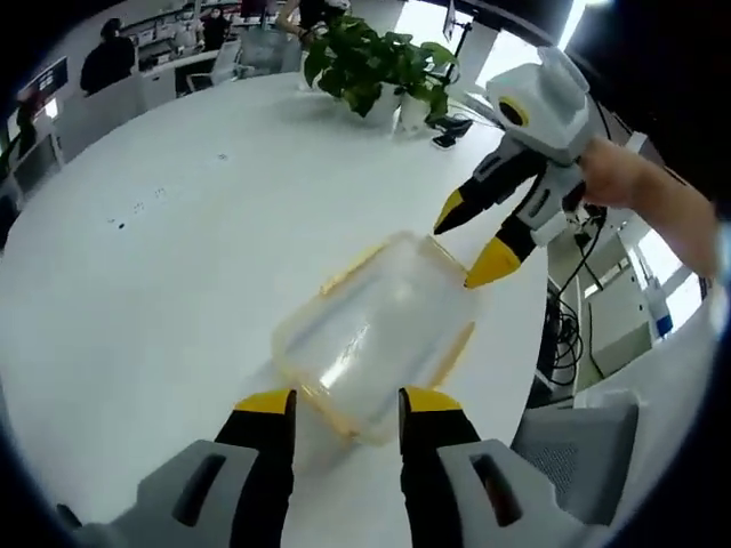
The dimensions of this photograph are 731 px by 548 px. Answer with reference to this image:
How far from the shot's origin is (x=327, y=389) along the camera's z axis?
0.199 m

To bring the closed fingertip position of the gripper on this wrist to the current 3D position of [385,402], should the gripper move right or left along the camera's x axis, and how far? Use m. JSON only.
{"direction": "right", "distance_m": 0.027}

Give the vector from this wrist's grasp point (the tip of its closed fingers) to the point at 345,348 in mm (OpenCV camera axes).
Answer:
(-11, 19, 100)

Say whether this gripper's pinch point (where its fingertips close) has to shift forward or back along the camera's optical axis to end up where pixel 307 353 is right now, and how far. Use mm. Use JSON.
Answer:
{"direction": "forward", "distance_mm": 89}

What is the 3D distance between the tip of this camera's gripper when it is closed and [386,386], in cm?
10.9

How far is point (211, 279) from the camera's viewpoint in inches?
8.84

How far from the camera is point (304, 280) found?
253mm

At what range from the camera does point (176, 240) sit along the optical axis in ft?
0.769

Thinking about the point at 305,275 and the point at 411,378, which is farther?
the point at 305,275

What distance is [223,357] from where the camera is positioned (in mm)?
188

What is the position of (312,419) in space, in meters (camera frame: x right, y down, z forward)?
(-0.041, 0.124, 0.182)

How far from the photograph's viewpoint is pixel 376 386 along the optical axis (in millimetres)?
212

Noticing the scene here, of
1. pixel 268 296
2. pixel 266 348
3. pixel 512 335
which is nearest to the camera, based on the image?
pixel 266 348

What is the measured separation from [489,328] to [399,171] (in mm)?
311

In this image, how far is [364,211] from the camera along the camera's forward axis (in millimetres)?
333

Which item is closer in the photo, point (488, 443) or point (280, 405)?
point (488, 443)

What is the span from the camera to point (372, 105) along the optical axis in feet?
1.542

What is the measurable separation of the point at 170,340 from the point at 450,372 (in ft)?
0.962

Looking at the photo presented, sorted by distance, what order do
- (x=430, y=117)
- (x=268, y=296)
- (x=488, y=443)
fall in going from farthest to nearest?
(x=430, y=117) > (x=268, y=296) > (x=488, y=443)

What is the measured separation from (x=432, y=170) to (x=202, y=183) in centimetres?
43.1

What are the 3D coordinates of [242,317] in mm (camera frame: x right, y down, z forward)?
(-113, 40, 213)

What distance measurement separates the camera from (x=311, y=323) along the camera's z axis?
230 millimetres

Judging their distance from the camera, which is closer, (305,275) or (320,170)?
(305,275)

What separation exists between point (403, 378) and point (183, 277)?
25.7cm

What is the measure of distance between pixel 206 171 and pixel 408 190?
0.341 meters

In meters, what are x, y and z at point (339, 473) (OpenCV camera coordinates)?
(-0.017, 0.171, 0.159)

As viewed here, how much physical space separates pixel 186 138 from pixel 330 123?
328 millimetres
